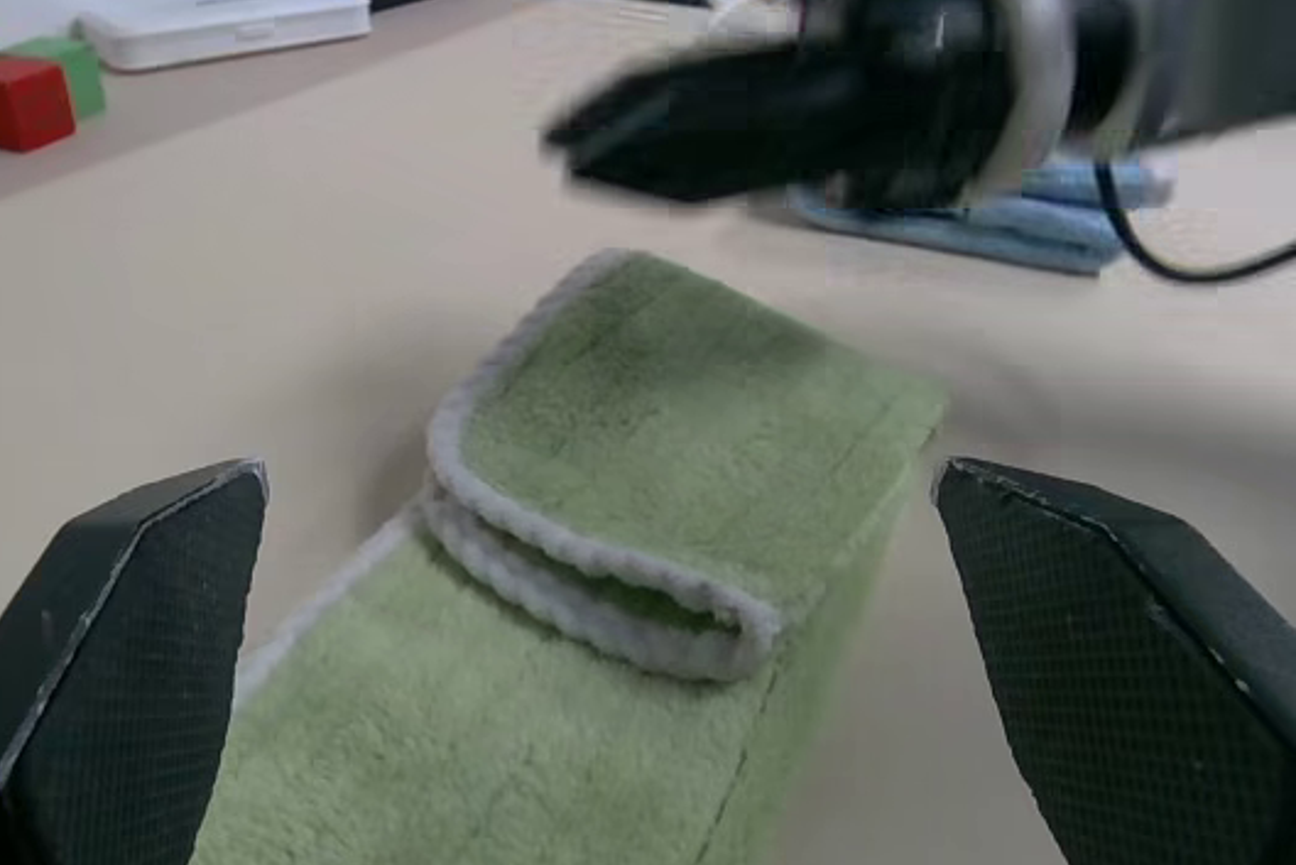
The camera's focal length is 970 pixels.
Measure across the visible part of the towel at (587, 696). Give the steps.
Physical size ≈ 11.4 cm
Edge pixels: (327, 593), (789, 777)
Size in the image = √((789 - 327)² + (777 - 593)²) = 497 px
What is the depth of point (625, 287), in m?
0.302
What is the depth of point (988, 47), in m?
0.236
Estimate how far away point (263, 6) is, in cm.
71.1
